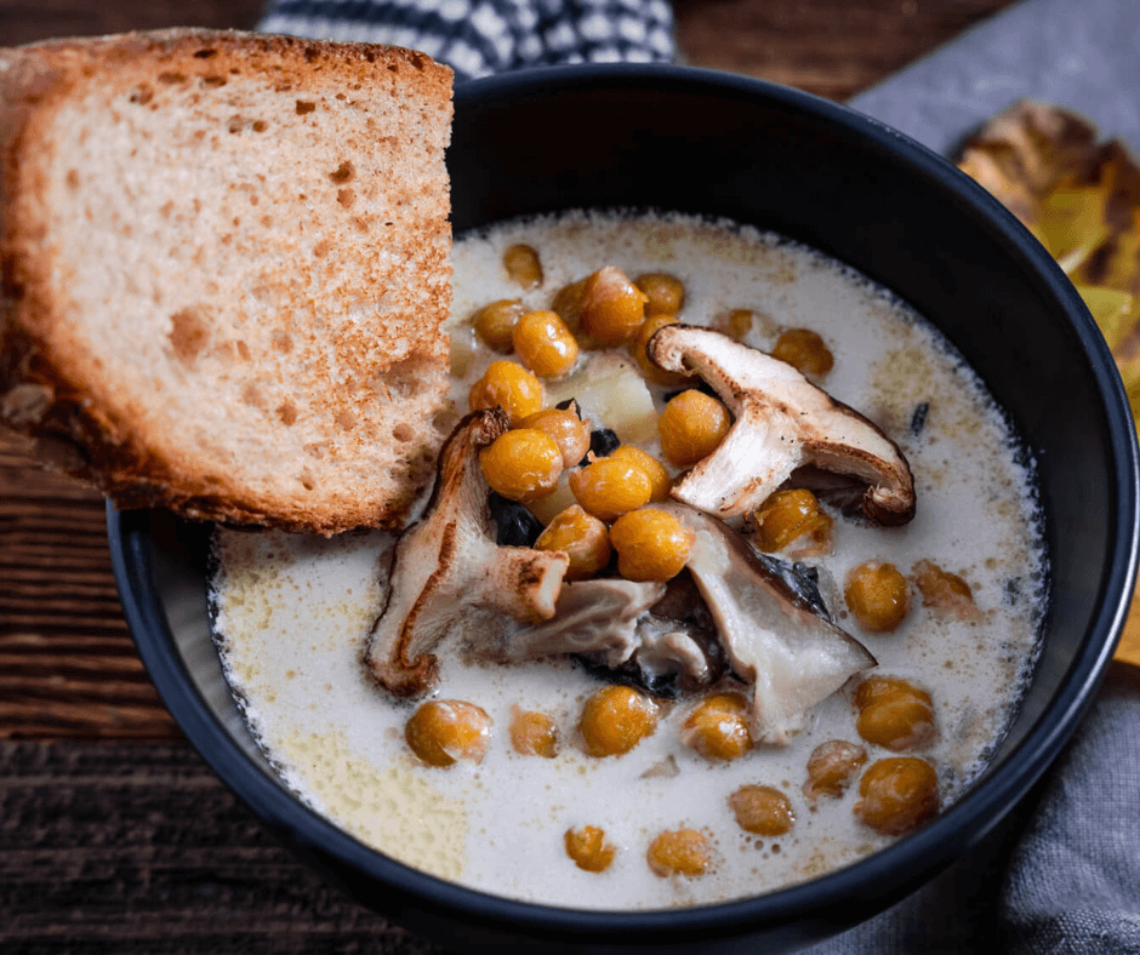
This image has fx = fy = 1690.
Prompt: longest dimension the sliced mushroom at x=457, y=569
No need to be exact. Reply in plain English.
Response: 41 millimetres or so.

Prompt: If you stretched a string from the sliced mushroom at x=457, y=569 straight to the golden chickpea at x=898, y=795, how long would it be? No need to be exact. Reply in plain English.
Response: Roughly 67 millimetres.

Prompt: Please report the distance between the lens and the sliced mushroom at x=457, y=569. No need to be exact. Reply in plain English.
Response: Maybe 235 millimetres.

Prompt: Tell me the distance from the viewpoint to the golden chickpea at x=898, y=795. No need to be exact. Reply in plain English.
Response: Roughly 227 millimetres.

